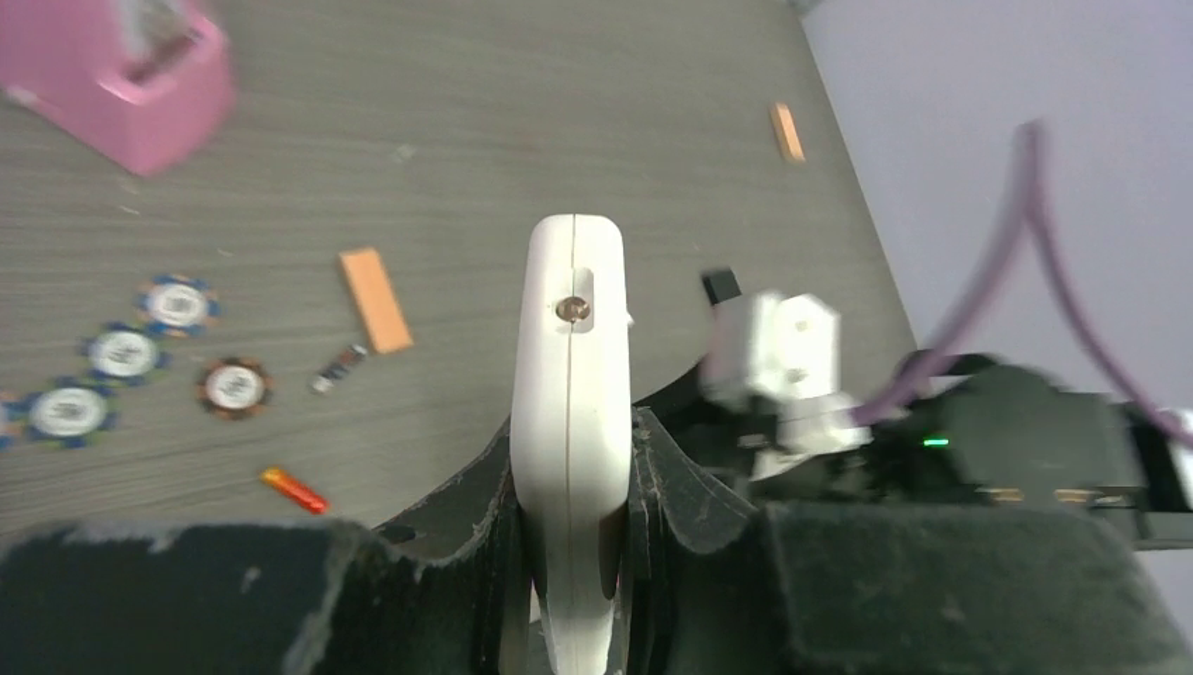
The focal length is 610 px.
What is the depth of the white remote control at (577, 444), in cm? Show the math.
Actual size ≈ 1.7 cm
Endpoints: (509, 444), (630, 444)
Size in pixels = 630 − 509 = 121 px
Depth = focal length × actual size / size in pixels = 610 × 1.7 / 121 = 8.6 cm
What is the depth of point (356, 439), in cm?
40.8
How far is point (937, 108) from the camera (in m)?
0.824
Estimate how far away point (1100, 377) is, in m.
0.700
